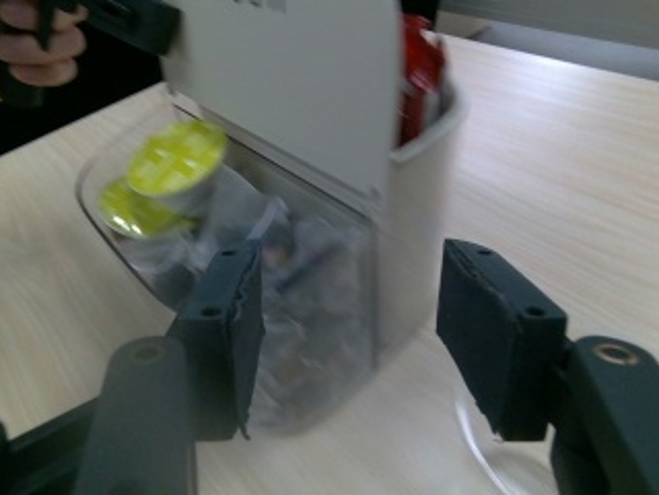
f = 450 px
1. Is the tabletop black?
No, it's a light wood color.
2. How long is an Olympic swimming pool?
An Olympic swimming pool is 50 meters long.
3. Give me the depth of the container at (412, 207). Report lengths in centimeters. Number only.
18.7
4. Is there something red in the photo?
Yes, there is.
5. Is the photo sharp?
No, it's rather blurry.
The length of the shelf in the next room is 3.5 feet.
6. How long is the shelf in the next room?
3.5 feet
